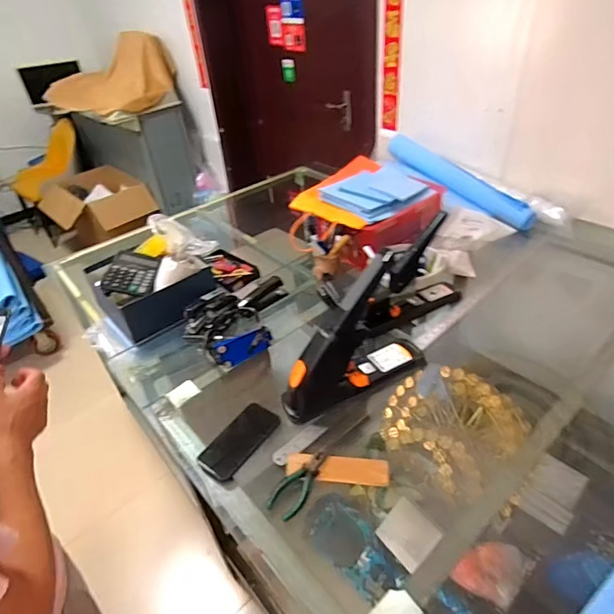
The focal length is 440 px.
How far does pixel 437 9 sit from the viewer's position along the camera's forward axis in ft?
5.294

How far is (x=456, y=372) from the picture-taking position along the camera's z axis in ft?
5.316

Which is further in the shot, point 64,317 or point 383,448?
point 64,317

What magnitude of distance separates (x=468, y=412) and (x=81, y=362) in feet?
7.115

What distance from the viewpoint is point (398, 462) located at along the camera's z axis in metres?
1.593

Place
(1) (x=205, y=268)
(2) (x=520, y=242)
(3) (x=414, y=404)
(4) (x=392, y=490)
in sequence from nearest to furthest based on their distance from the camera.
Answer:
(1) (x=205, y=268) → (2) (x=520, y=242) → (4) (x=392, y=490) → (3) (x=414, y=404)

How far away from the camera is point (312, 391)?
0.875 m

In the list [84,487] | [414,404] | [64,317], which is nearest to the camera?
[414,404]

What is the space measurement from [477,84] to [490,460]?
137.8cm

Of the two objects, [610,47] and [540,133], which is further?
[540,133]

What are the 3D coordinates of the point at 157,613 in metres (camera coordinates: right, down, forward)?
(-0.511, 1.046, 1.495)

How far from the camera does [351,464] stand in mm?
772

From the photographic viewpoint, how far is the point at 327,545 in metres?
1.464

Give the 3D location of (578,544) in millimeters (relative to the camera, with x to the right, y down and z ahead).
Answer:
(850, 746, 1372)

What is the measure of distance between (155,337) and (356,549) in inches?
37.76

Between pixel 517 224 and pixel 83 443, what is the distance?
6.677 ft

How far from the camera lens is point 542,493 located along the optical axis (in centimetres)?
144.4

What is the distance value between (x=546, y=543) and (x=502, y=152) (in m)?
1.372

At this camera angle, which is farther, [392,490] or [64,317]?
[64,317]

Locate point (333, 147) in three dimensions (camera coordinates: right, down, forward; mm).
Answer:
(167, -995, 2726)

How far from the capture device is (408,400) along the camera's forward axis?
5.728 ft

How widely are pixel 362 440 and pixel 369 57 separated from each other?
157.4cm

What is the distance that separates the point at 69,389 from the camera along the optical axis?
2567 mm
